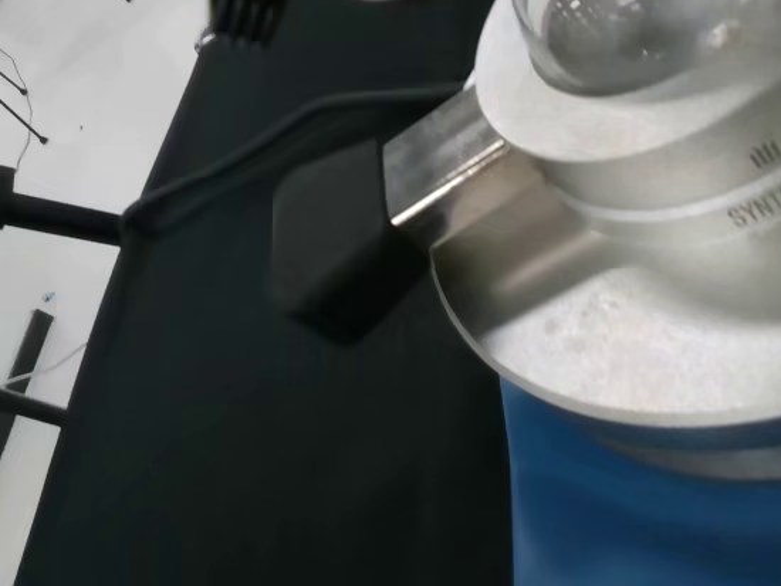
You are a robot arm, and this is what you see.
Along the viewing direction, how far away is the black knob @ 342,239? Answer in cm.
About 17.7 cm.
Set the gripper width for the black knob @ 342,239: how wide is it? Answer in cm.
About 2.9 cm.
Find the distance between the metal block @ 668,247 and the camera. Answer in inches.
About 6.1 in.
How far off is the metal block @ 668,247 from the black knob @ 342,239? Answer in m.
About 0.065 m.
